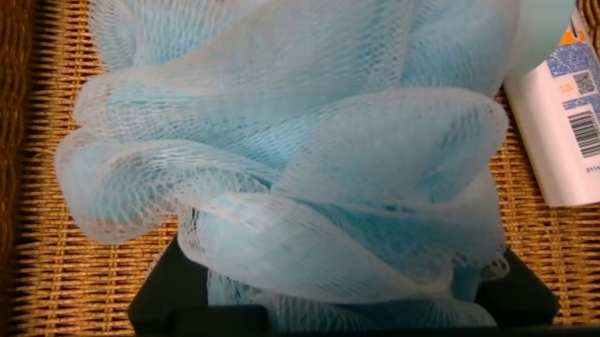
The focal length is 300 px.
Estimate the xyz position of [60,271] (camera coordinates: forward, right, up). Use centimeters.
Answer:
(17.9, -14.0, -6.3)

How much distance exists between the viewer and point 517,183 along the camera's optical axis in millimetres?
204

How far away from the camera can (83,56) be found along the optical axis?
0.645 ft

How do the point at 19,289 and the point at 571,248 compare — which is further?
the point at 571,248

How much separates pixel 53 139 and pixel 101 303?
0.11 meters

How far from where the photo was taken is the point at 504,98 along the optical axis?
0.687 feet

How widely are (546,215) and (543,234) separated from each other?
0.01 m

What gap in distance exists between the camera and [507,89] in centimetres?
20.4

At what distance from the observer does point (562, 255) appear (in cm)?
19.8

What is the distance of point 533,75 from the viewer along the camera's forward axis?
0.19 metres

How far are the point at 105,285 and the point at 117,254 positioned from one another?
19mm

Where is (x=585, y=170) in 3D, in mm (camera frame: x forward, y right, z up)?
(176, 171, -2)

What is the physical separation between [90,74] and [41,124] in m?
0.04

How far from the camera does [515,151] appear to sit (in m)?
0.21

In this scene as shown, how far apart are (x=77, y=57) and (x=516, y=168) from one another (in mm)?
303

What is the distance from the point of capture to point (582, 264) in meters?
0.20

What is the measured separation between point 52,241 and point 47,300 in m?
0.03

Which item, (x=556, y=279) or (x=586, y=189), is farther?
(x=556, y=279)

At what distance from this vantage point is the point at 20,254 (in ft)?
0.59

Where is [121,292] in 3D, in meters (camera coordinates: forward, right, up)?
(0.181, -0.104, -0.076)
